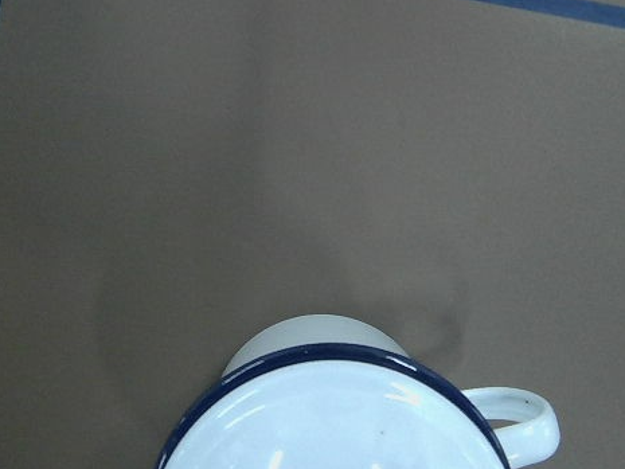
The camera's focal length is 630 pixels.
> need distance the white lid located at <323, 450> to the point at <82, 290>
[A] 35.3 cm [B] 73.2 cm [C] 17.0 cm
[C] 17.0 cm
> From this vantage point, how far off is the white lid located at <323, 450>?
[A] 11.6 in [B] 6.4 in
[B] 6.4 in
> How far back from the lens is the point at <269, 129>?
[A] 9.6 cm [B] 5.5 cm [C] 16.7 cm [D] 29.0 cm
[D] 29.0 cm
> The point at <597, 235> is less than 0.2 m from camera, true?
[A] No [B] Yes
[A] No
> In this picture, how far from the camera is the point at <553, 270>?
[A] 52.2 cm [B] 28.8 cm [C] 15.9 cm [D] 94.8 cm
[B] 28.8 cm
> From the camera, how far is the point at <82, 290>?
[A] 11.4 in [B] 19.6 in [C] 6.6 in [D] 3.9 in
[A] 11.4 in
